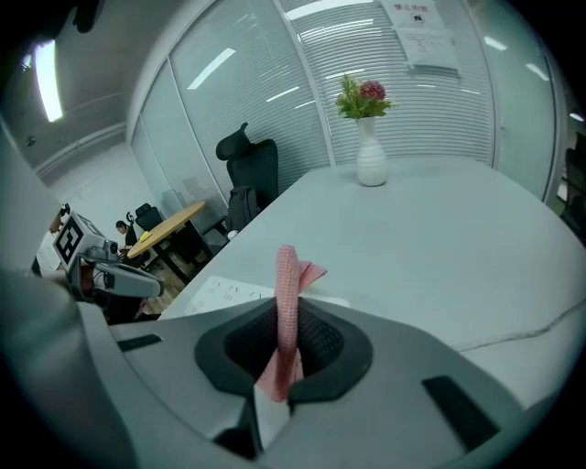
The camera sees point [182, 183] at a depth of 156 centimetres.
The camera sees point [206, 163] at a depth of 118 centimetres.
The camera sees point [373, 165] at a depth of 35 centimetres.
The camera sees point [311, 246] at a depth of 25 centimetres.
